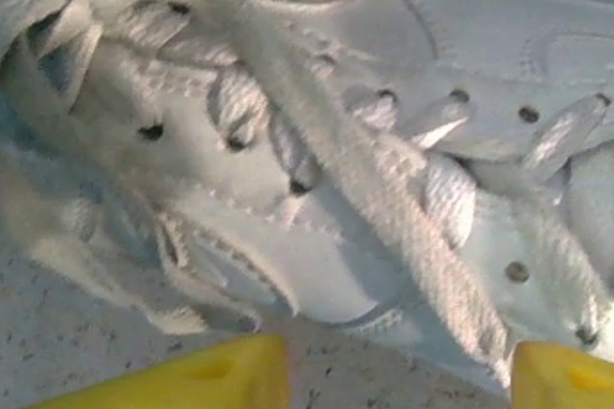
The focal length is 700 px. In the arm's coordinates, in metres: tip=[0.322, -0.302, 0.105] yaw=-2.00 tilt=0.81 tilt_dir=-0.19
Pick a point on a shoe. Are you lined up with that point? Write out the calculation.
Shoe: at (252, 97)
Where the gripper would land if it went straight down: (446, 371)
Offset right in the picture ≈ -0.024 m
Offset up in the picture ≈ 0.042 m
Picture right, in the arm's axes = (cos(yaw), sin(yaw)) = (cos(-2.00), sin(-2.00)) = (-0.416, -0.909)
Picture up, in the arm's axes = (-sin(yaw), cos(yaw)) = (0.909, -0.416)
Move = offset right * picture right + offset up * picture up = -0.024 * (-0.416, -0.909) + 0.042 * (0.909, -0.416) = (0.048, 0.004) m
Target = tip + move = (0.322, -0.302) + (0.048, 0.004) = (0.370, -0.298) m
Length of the move = sqrt(0.048^2 + 0.004^2) = 0.048 m
Lined up (within 0.02 m)? 0.048 >= 0.02, so no
